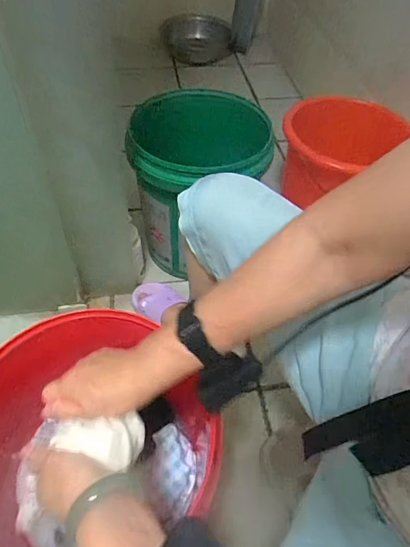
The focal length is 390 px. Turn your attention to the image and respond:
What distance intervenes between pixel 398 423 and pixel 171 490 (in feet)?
1.130

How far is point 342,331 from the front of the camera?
0.489 metres

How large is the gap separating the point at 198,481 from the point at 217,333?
0.342m

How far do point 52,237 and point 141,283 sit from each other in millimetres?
277

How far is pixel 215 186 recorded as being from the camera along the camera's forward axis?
50.7cm

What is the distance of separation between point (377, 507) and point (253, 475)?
37.5 centimetres

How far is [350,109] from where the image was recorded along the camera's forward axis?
3.315ft

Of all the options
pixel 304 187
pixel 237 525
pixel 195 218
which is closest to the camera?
pixel 195 218

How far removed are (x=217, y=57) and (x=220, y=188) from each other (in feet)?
5.415

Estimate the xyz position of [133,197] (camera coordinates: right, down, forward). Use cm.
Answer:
(-20.6, -22.1, 111.8)

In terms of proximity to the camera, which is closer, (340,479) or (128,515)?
(128,515)

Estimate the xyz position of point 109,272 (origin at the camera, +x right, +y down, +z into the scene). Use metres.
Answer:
(-0.217, -0.004, 0.887)

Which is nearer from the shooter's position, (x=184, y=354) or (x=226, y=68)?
(x=184, y=354)

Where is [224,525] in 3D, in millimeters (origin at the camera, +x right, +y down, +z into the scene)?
(32, 433, 702)

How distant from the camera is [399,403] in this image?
1.299ft

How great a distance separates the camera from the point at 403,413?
0.388m

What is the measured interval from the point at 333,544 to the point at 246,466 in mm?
367

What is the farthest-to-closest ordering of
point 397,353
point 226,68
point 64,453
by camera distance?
point 226,68 → point 397,353 → point 64,453

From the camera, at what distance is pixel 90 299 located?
3.111 ft

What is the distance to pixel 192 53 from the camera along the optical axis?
1.630 m

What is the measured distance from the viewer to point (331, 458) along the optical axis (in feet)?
1.536

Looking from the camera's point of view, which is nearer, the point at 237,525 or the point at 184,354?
the point at 184,354

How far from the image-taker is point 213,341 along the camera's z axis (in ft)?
1.222
